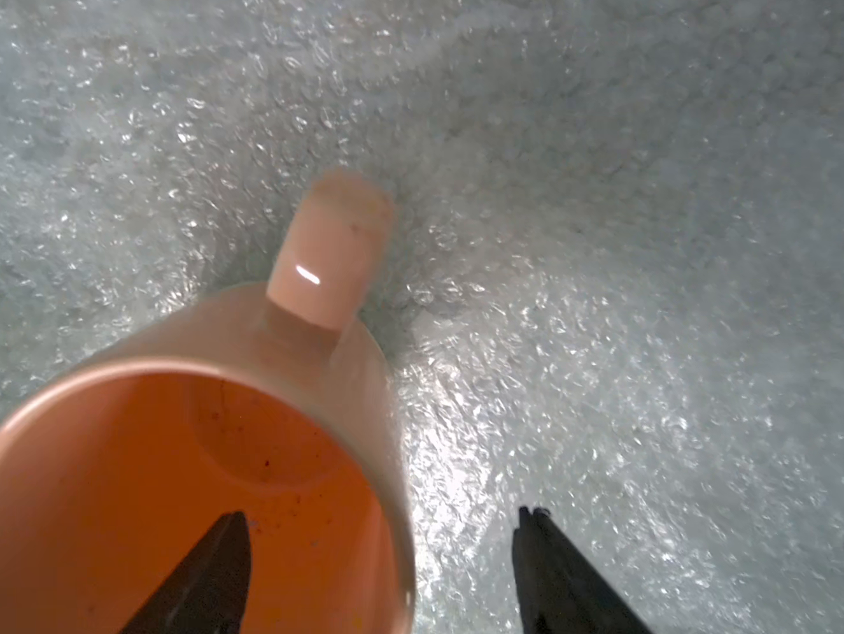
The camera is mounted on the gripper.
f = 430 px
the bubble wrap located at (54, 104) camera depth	15 centimeters
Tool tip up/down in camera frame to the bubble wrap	up
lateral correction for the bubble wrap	left
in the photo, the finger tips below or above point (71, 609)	above
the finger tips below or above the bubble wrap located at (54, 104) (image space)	below
